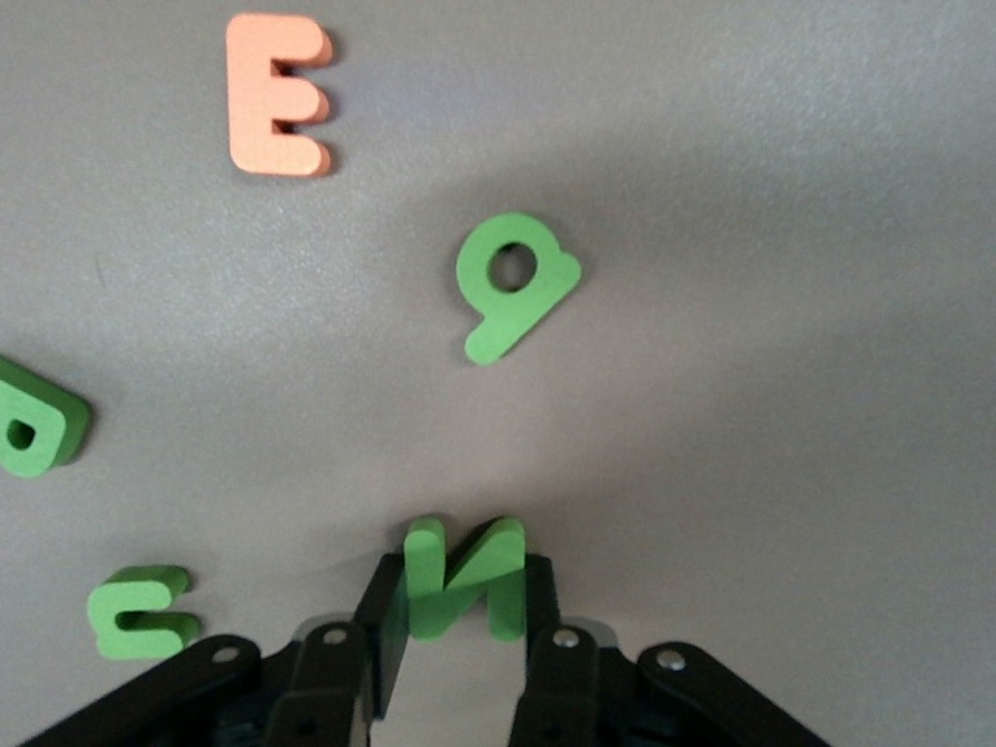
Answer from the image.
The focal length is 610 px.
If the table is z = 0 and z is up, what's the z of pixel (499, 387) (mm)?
0
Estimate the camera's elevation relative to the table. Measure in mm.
143
